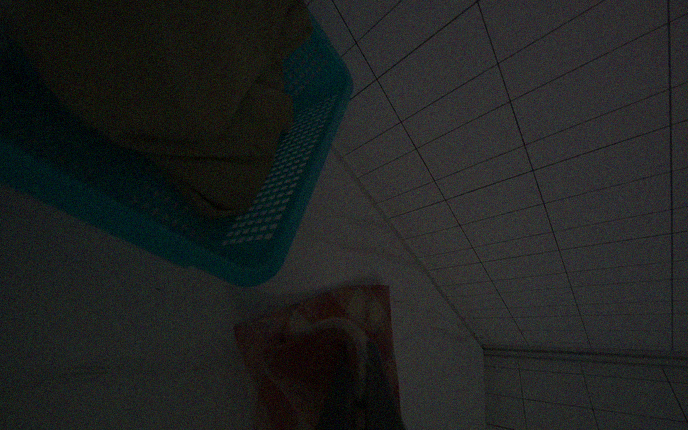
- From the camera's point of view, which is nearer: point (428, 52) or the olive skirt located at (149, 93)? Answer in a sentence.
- The nearer to the camera, of point (428, 52) and the olive skirt located at (149, 93), is the olive skirt located at (149, 93).
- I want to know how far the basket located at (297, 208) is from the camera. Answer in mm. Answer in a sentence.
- Judging by eye, the basket located at (297, 208) is 242 mm from the camera.
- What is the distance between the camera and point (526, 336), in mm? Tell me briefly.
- Point (526, 336) is at a depth of 751 mm.
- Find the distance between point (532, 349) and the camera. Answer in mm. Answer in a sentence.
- In this image, the depth of point (532, 349) is roughly 785 mm.
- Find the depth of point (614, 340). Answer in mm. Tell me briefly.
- The depth of point (614, 340) is 644 mm.
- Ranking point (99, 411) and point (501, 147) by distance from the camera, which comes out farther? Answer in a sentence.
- Between point (99, 411) and point (501, 147), the more distant from the lens is point (501, 147).
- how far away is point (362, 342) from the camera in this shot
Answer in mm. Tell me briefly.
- Looking through the camera, point (362, 342) is about 84 mm away.
